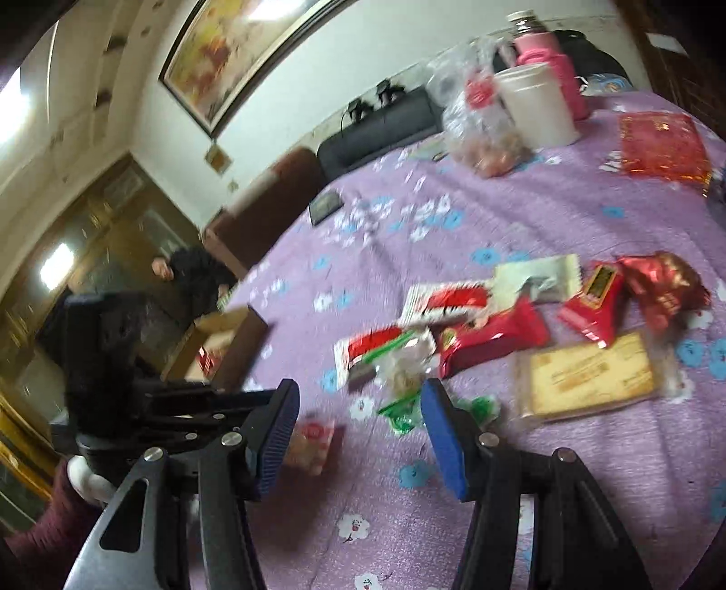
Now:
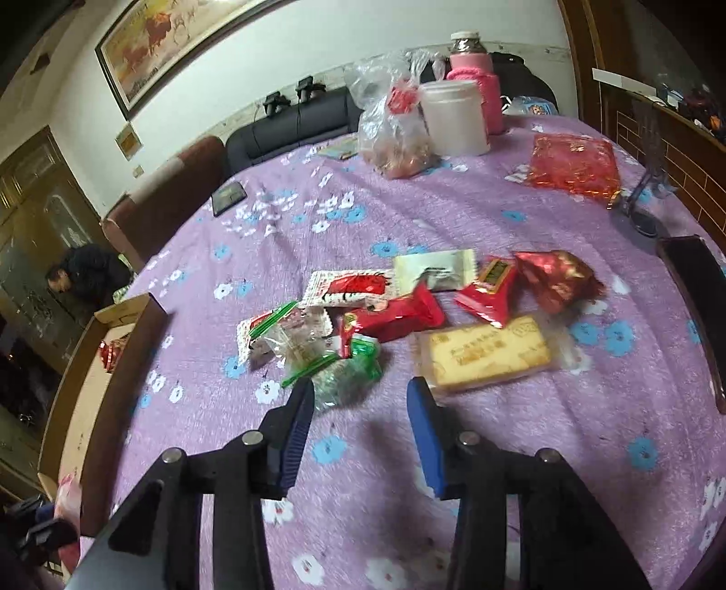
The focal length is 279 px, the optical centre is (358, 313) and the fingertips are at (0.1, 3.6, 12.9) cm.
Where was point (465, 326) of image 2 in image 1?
[569, 346]
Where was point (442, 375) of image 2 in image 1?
[541, 403]
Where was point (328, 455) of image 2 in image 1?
[413, 479]
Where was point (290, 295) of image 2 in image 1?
[390, 308]
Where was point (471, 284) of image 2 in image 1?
[575, 296]
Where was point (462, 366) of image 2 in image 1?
[563, 393]
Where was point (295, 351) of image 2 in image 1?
[399, 375]
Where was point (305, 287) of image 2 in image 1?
[404, 300]
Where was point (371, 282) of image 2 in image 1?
[473, 295]
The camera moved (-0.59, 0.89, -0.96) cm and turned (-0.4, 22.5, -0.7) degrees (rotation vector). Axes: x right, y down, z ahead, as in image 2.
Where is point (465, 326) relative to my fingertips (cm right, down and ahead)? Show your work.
Same point in image 1: (569, 346)
Lens distortion: too large to triangulate
Depth ≈ 15.0 cm
Right of the camera ≈ 6.1 cm
Down from the camera ≈ 0.8 cm
From the fingertips = (right, down, depth) - fingertips = (6.1, 0.8, 15.0) - (0.1, 3.6, 12.9) = (6.0, -2.8, 2.1) cm
Is that point where the fingertips would close? no
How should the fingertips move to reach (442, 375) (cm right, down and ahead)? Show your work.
Same point in image 1: (541, 403)
Lens distortion: too large to triangulate
Depth ≈ 13.5 cm
Right of the camera ≈ 4.3 cm
Down from the camera ≈ 3.2 cm
From the fingertips = (right, down, depth) - fingertips = (4.3, 3.2, 13.5) - (0.1, 3.6, 12.9) = (4.2, -0.4, 0.6) cm
Is that point where the fingertips would close? maybe
